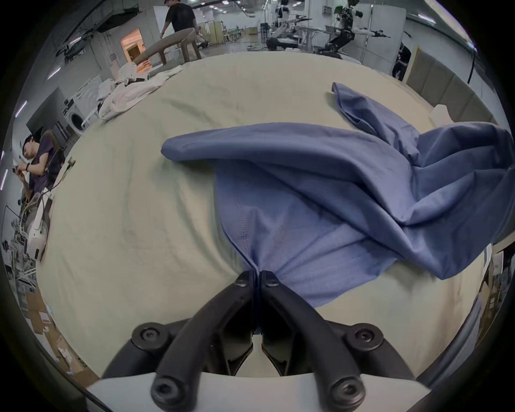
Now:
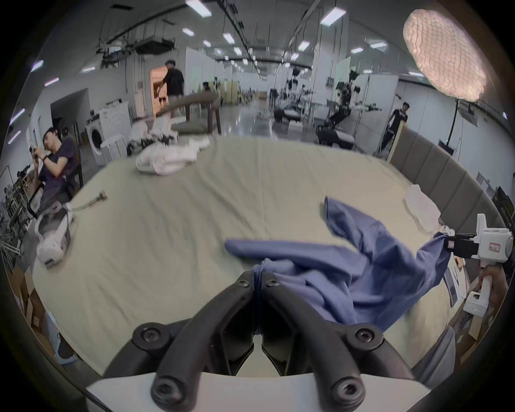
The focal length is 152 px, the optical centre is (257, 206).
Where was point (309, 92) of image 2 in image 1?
[304, 19]
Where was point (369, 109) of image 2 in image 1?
[376, 34]
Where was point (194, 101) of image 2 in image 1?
[168, 44]
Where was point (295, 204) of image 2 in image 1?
[287, 91]
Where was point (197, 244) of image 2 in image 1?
[137, 164]
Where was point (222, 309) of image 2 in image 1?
on the gripper
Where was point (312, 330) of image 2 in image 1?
on the gripper
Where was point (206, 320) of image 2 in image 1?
on the gripper
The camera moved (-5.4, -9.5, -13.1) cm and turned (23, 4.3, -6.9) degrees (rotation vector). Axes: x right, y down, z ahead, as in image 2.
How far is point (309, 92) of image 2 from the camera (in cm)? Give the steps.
Match in image 1: (304, 19)
Lens distortion: too large to triangulate
Depth by eye ≈ 298.8 cm
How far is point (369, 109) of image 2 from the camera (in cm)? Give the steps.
Match in image 1: (376, 34)
Lens distortion: too large to triangulate
Depth by eye ≈ 171.7 cm
